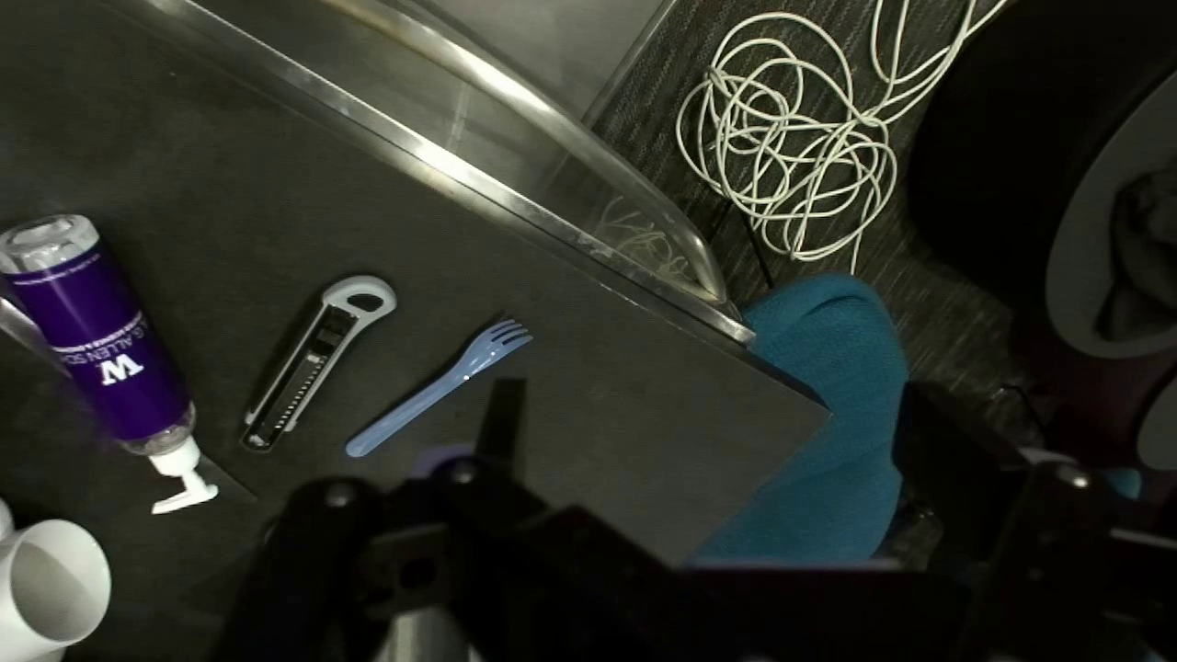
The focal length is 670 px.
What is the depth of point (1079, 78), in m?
1.135
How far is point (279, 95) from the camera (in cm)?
37.5
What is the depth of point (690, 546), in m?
0.654
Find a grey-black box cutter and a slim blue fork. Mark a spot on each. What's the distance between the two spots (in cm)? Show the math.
Grey-black box cutter: at (317, 364), depth ≈ 44.3 cm
Slim blue fork: at (441, 391), depth ≈ 48.5 cm
Offset in the image plane ≈ 7.5 cm
Depth offset = 48.5 - 44.3 = 4.2 cm
Total distance = √(offset in the image plane² + depth offset²) = √(7.5² + 4.2²) = 8.6 cm
